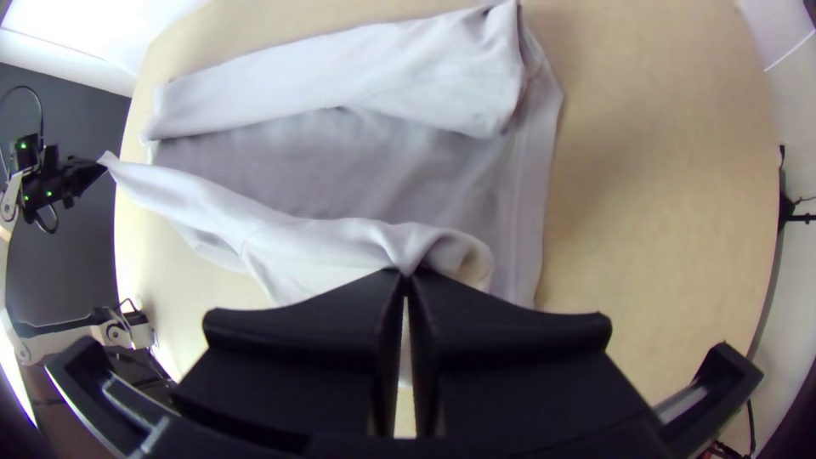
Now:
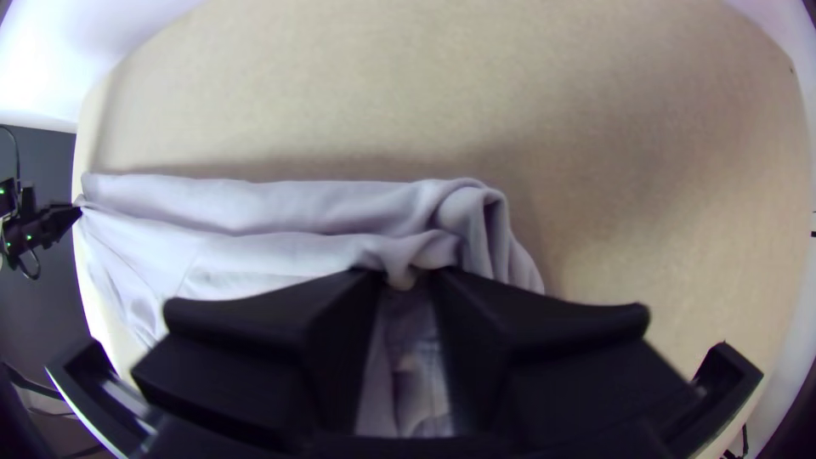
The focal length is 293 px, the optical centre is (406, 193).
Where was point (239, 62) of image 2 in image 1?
out of view
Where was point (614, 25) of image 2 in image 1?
out of view
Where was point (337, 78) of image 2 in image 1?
out of view
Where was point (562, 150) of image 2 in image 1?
[554, 19]
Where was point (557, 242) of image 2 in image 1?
[558, 55]
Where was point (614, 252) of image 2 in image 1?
[591, 64]
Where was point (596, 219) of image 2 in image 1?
[577, 48]
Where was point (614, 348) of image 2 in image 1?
on the gripper
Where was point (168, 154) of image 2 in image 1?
[303, 33]
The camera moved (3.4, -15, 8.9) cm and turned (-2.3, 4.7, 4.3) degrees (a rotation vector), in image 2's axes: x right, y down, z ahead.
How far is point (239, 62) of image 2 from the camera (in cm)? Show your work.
Match in image 1: out of view, so can't triangulate
Depth ≈ 15.2 cm
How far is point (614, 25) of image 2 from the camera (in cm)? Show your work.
Match in image 1: out of view, so can't triangulate
Depth ≈ 10.1 cm
